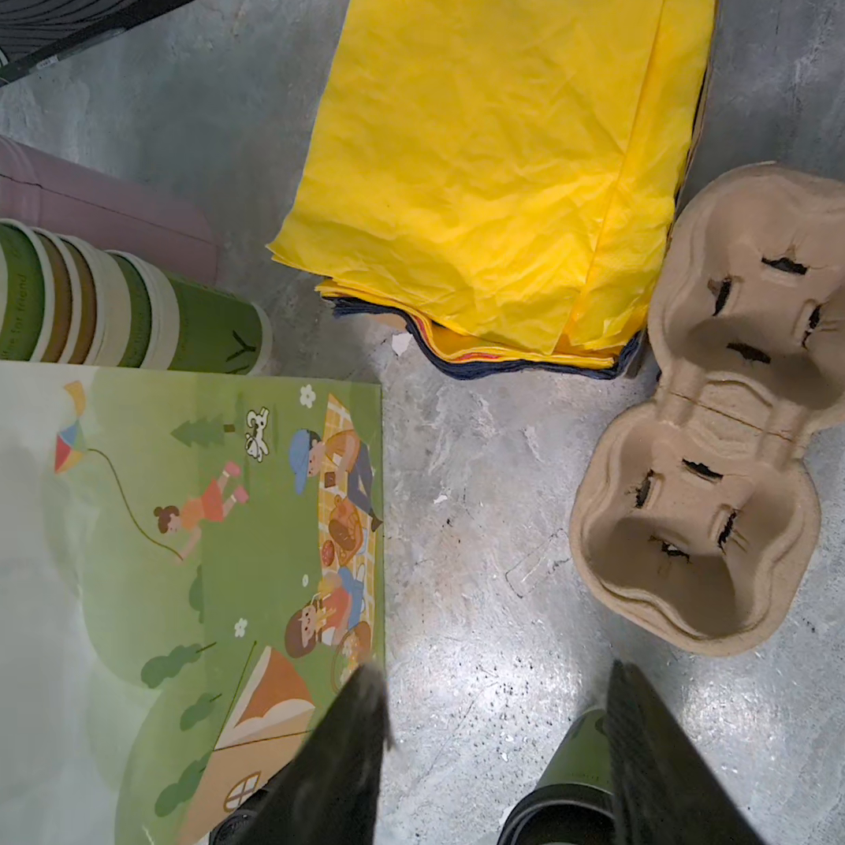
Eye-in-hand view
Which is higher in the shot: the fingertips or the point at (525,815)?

The fingertips are higher in the shot.

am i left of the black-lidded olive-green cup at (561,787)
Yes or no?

Yes.

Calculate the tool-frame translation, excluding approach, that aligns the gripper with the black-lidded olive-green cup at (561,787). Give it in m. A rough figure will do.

The in-plane displacement from the gripper axis to the black-lidded olive-green cup at (561,787) amounts to 0.03 m to the right and 0.17 m down.

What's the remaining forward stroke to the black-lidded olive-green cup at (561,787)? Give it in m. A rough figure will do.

The black-lidded olive-green cup at (561,787) is 0.08 m ahead.

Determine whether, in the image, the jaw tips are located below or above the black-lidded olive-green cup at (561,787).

The jaw tips appear above the black-lidded olive-green cup at (561,787) in the image.

